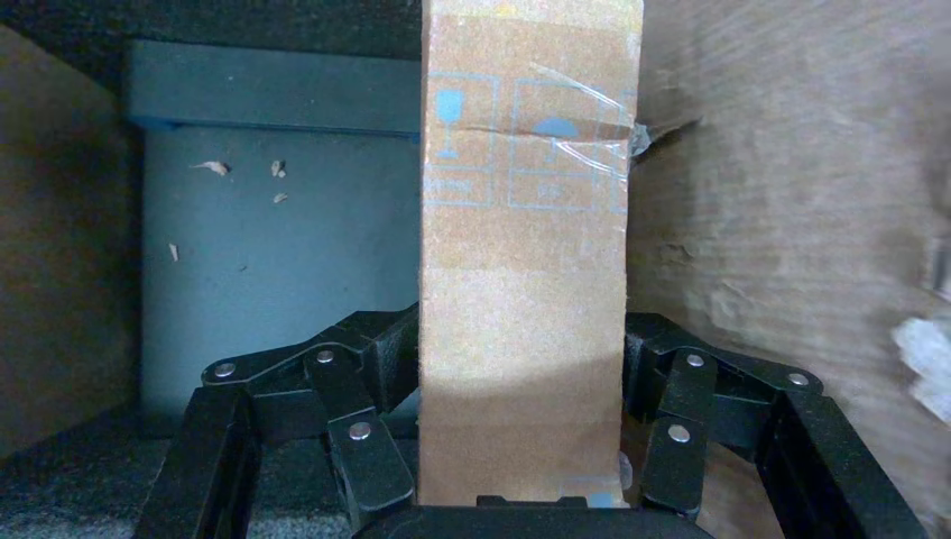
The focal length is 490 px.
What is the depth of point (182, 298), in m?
0.27
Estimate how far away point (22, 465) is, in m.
0.23
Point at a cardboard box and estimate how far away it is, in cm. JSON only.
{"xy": [529, 64], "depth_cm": 11.4}
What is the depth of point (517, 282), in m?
0.12
